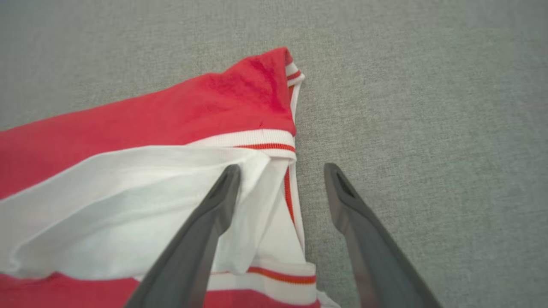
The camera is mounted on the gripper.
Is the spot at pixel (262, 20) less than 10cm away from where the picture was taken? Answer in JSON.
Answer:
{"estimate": false}
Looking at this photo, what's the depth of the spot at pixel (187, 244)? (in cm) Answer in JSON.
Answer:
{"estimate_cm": 6.5}
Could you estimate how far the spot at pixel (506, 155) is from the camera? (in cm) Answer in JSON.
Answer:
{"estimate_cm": 12.4}
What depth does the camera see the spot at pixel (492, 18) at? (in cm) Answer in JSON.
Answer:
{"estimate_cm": 15.9}
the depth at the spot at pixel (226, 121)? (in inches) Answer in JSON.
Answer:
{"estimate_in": 5.4}
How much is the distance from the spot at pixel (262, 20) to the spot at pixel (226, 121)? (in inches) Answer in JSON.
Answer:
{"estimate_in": 4.0}
